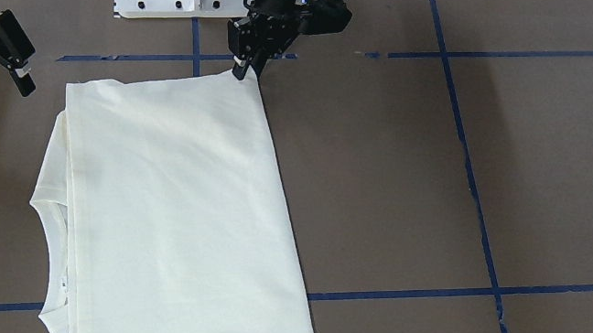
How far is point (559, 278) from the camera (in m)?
0.870
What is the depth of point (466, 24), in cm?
105.9
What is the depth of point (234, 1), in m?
1.026
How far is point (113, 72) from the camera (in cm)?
97.9
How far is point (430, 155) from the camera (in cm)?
94.4
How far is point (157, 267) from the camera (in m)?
0.844
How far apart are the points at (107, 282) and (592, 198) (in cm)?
70.4
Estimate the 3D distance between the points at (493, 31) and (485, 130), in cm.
20.4
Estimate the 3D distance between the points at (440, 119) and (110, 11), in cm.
55.2
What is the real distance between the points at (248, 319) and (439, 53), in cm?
54.9
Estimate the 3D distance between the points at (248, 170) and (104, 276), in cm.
25.1
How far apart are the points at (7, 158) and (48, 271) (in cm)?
19.0
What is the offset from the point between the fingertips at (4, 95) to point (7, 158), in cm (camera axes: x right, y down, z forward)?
-3.0, 7.3, 9.2
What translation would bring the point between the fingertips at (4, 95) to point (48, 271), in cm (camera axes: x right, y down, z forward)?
5.1, 23.0, 2.2
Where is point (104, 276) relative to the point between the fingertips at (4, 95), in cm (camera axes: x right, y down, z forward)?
12.7, 23.7, 1.7
